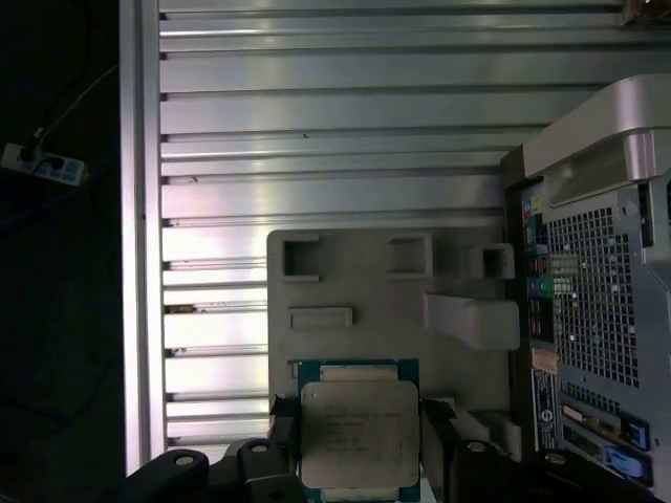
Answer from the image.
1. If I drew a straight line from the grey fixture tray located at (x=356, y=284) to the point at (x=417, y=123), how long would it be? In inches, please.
6.4 in or so.
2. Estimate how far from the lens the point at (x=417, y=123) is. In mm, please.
I'd say 389 mm.
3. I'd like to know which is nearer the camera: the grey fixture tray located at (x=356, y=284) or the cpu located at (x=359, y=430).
The cpu, by the look of it.
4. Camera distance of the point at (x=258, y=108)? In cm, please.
Roughly 38.6 cm from the viewpoint.
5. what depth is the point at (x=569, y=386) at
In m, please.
It's roughly 0.318 m from the lens.
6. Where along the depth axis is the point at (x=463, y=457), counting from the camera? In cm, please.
Roughly 10.9 cm.
